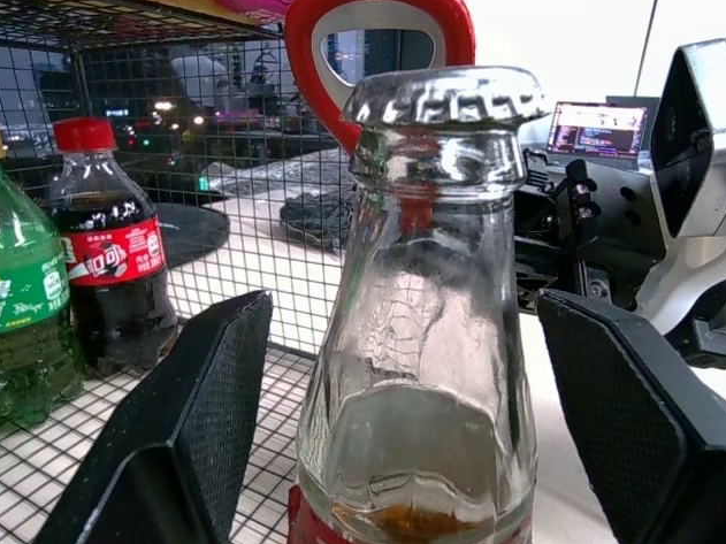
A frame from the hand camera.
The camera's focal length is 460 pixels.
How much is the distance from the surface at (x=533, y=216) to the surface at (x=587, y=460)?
3.9 inches
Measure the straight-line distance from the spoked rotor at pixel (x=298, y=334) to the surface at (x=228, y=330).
no spoked rotor in this image
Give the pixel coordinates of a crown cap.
(x=444, y=98)
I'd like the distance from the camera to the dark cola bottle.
10.4 inches
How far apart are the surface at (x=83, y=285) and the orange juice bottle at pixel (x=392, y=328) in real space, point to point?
not in view
